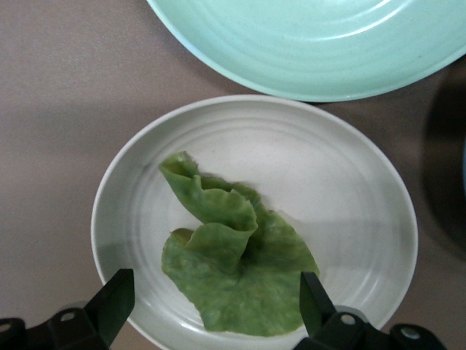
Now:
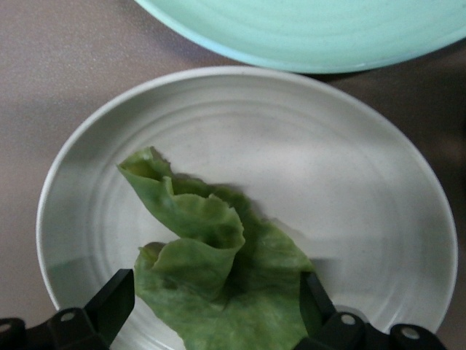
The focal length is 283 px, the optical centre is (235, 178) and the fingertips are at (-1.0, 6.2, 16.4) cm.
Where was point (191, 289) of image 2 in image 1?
[212, 265]
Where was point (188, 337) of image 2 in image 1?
[204, 309]
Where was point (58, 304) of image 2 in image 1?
[104, 278]
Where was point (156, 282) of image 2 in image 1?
[180, 261]
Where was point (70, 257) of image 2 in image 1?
[112, 240]
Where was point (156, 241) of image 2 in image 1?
[182, 227]
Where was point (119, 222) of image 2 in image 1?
[153, 212]
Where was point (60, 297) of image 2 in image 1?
[104, 272]
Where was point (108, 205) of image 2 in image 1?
[144, 197]
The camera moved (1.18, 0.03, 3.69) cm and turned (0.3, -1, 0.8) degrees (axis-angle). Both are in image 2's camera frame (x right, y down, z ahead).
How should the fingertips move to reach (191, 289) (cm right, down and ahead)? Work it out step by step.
In image 1: (212, 265)
Lens distortion: small
With the camera's turn undone = (212, 265) rotated by (-0.3, 1, -0.8) degrees = (218, 267)
Parallax in x = 218 − 191 = 27 px
Pixels from centre = 218 − 235 = -17 px
Depth = (focal length × move right − pixels from centre × move ahead) ÷ parallax = (283 × 1.18 − (-17) × 3.69) ÷ 27 = (333.94 − (-62.73)) ÷ 27 = 396.67 ÷ 27 = 14.7 cm
Right of the camera = (x − centre x) × depth ÷ focal length = (191 − 235) × 14.7 ÷ 283 = -2.3 cm
Down from the camera = (y − centre y) × depth ÷ focal length = (289 − 178) × 14.7 ÷ 283 = 5.8 cm
From the fingertips = (right, down, depth) − fingertips = (-2.3, 5.8, 14.7) − (-1.0, 6.2, 16.4) = (-1.3, -0.4, -1.7) cm
Would the fingertips close on that exact spot? yes
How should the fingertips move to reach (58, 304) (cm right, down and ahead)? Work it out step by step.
In image 1: (104, 278)
Lens distortion: small
With the camera's turn undone = (104, 278) rotated by (-0.3, 1, -0.8) degrees = (111, 281)
Parallax in x = 111 − 58 = 53 px
Pixels from centre = 111 − 235 = -124 px
Depth = (focal length × move right − pixels from centre × move ahead) ÷ parallax = (283 × 1.18 − (-124) × 3.69) ÷ 53 = (333.94 − (-457.56)) ÷ 53 = 791.5 ÷ 53 = 14.9 cm
Right of the camera = (x − centre x) × depth ÷ focal length = (58 − 235) × 14.9 ÷ 283 = -9.3 cm
Down from the camera = (y − centre y) × depth ÷ focal length = (304 − 178) × 14.9 ÷ 283 = 6.6 cm
From the fingertips = (right, down, depth) − fingertips = (-9.3, 6.6, 14.9) − (-1.0, 6.2, 16.4) = (-8.3, 0.4, -1.5) cm
Would the fingertips close on that exact spot? no
